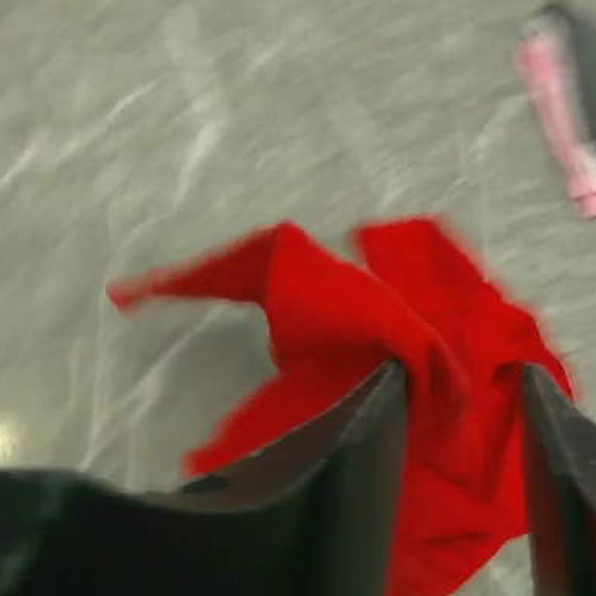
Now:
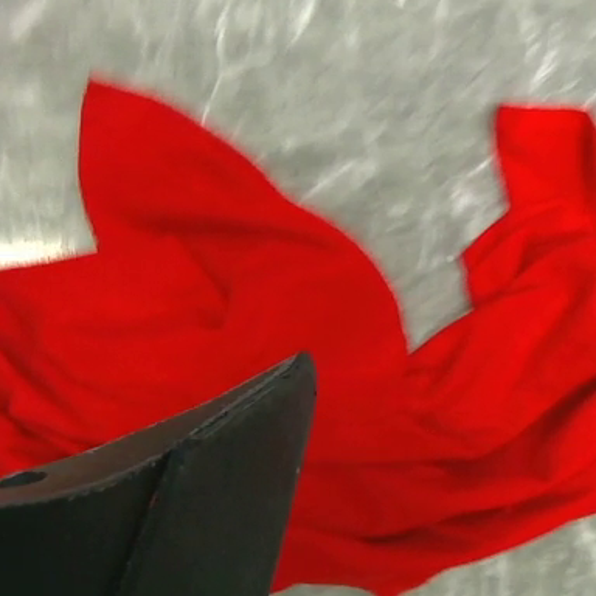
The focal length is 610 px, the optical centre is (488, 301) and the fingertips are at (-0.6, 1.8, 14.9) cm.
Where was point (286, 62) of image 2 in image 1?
[171, 226]
